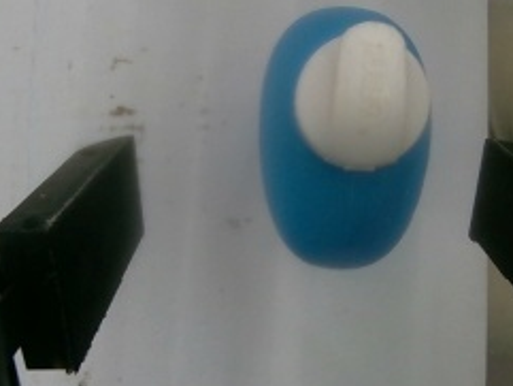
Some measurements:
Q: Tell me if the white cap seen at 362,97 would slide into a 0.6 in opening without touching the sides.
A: No
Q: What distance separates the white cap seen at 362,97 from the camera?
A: 10 cm
